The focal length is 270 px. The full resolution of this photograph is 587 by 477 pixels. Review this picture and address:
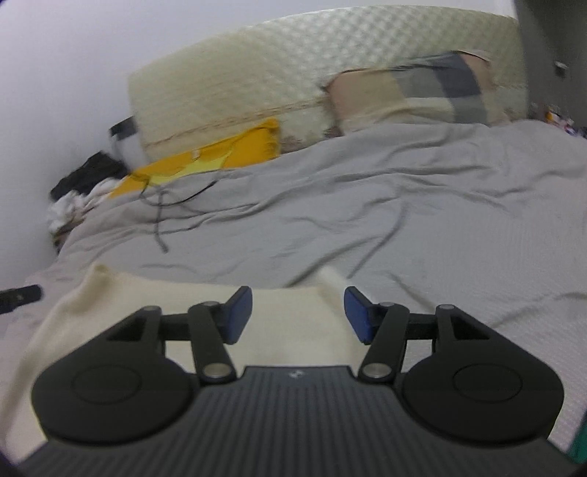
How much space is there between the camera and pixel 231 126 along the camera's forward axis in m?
0.99

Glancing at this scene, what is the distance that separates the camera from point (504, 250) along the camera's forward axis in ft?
0.91

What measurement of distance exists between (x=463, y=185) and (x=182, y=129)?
1013 millimetres

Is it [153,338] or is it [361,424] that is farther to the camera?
[153,338]

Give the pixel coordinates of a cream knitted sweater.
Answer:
(286,323)

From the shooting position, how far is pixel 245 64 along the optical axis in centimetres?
88.9

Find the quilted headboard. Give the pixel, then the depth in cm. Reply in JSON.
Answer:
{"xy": [294, 66], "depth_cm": 89.1}

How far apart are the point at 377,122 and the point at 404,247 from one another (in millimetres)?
557

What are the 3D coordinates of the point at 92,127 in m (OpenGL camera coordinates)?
(-1.094, 0.535, -1.054)

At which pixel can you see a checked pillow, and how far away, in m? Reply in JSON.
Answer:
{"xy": [411, 94], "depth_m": 0.774}

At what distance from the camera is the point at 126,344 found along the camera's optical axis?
0.06 m

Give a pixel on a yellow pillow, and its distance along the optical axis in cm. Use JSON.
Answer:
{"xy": [220, 154], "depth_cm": 79.1}

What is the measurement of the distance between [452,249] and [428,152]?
0.34 m

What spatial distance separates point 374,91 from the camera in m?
0.79

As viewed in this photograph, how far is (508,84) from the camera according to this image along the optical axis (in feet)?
2.60

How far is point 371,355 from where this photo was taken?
0.06m

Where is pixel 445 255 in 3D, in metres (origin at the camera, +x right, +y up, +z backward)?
(0.185, -0.034, -0.307)

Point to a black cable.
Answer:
(160, 217)

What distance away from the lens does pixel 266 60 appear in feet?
2.90

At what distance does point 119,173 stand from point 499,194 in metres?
1.41

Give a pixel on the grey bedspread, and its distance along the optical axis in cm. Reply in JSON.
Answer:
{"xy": [385, 220], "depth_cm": 38.8}

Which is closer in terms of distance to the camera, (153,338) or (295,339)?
(153,338)

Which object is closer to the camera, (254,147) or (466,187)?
(466,187)
